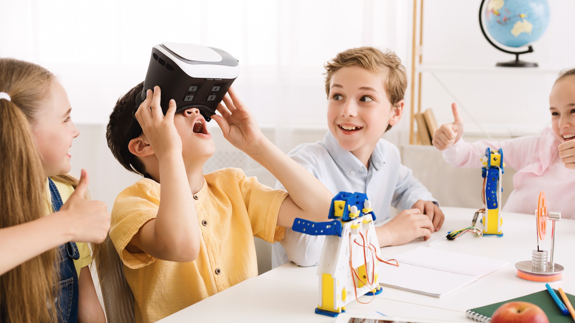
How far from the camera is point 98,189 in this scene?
2.98 meters

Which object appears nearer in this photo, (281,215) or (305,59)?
(281,215)

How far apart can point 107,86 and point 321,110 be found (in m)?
1.25

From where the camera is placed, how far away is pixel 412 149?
2193mm

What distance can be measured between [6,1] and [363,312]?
297 centimetres

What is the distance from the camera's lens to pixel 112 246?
1043 mm

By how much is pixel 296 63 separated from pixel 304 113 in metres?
0.28

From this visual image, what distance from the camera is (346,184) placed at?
1439 millimetres

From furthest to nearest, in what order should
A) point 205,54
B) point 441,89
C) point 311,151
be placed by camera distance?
1. point 441,89
2. point 311,151
3. point 205,54

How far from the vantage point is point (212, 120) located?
9.13ft

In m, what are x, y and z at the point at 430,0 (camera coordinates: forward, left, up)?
(2.61, -0.75, 0.85)

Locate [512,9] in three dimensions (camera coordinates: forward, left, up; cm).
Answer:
(208, -94, 64)

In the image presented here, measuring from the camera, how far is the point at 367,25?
260 cm

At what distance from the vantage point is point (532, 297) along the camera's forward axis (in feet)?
2.80

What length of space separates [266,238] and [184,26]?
1.96 m

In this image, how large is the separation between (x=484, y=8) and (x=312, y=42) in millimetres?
899

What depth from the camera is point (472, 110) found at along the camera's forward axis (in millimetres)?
2637

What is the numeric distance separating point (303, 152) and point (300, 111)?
140 centimetres

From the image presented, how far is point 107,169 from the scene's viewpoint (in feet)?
9.73

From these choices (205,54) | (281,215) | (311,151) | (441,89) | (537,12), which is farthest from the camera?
(441,89)

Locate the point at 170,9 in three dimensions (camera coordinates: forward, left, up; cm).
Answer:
(279, 66, 85)

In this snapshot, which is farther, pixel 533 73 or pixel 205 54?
pixel 533 73
